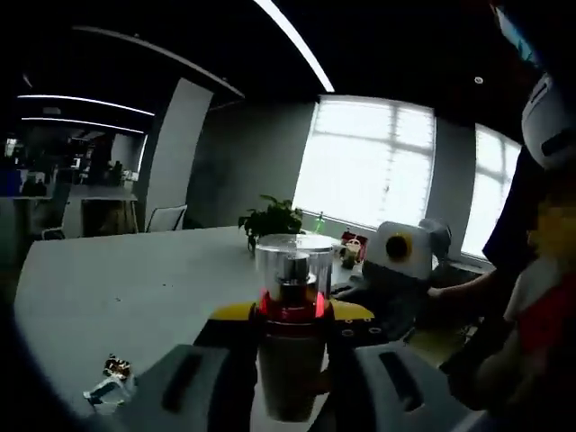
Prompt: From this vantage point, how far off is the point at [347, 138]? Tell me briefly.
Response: 2.42 metres, roughly.

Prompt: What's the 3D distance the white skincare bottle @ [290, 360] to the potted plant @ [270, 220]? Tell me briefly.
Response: 0.95 metres

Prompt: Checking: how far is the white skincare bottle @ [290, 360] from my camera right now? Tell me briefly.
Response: 0.09 metres or so.

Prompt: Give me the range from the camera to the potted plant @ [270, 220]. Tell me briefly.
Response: Roughly 1.03 metres.

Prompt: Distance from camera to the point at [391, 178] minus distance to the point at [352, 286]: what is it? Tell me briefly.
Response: Close to 1.99 metres.

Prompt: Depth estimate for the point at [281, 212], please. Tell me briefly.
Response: Looks like 1.07 metres.

